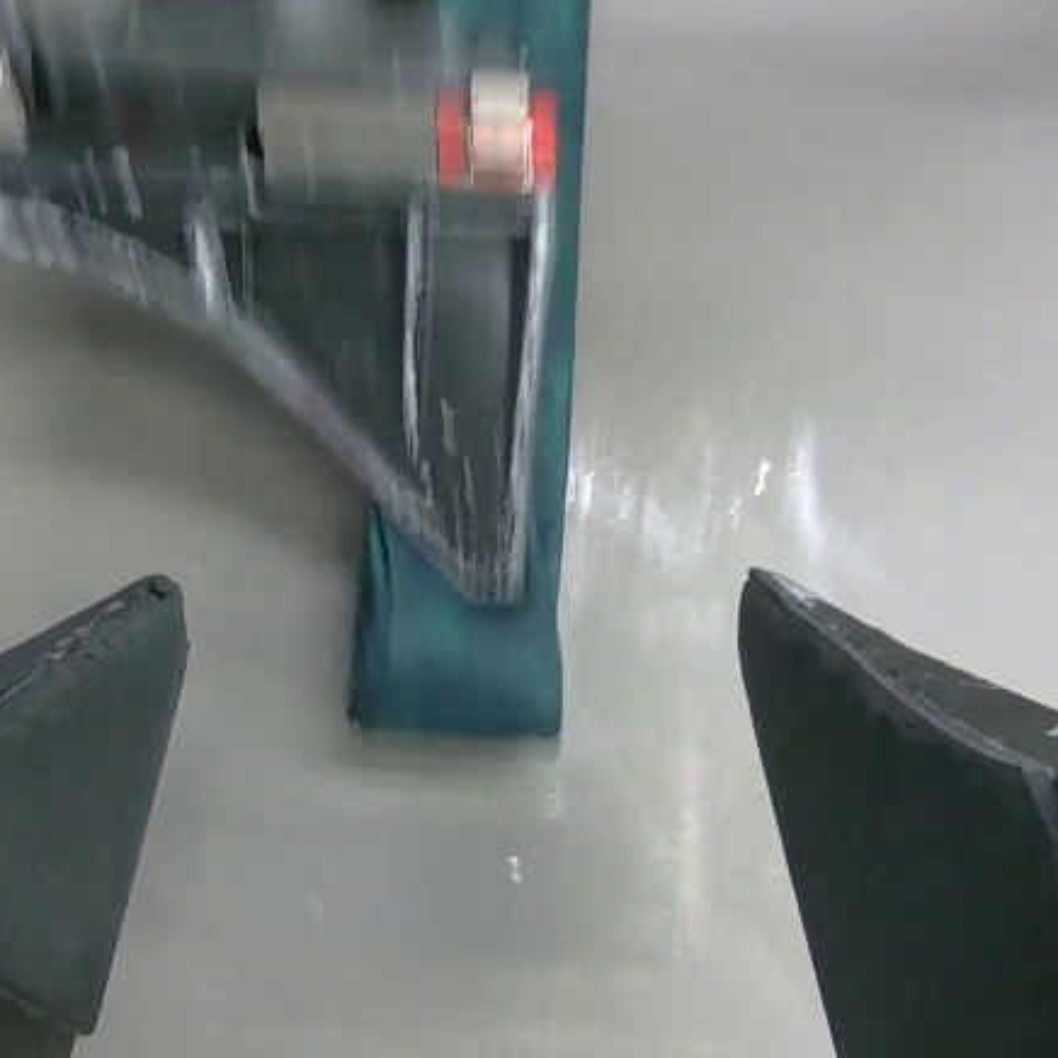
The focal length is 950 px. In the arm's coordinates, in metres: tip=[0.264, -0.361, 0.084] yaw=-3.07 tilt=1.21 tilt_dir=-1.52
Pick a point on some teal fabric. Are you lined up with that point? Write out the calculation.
Teal fabric: pixel (442, 663)
Spot straight below the gripper: (449, 642)
Error right in the image ~ -0.001 m
Error up in the image ~ -0.004 m
Image right, in the arm's axes = (cos(yaw), sin(yaw)) = (cos(-3.07), sin(-3.07)) = (-0.997, -0.072)
Image up, in the arm's axes = (-sin(yaw), cos(yaw)) = (0.072, -0.997)
Move = error right * image right + error up * image up = -0.001 * (-0.997, -0.072) + (-0.004) * (0.072, -0.997) = (0.001, 0.004) m
New position = tip + move = (0.264, -0.361) + (0.001, 0.004) = (0.265, -0.357) m
Length of the move = sqrt(0.001**2 + 0.004**2) = 0.004 m
Lined up (within 0.02 m)? 0.004 < 0.02, so yes
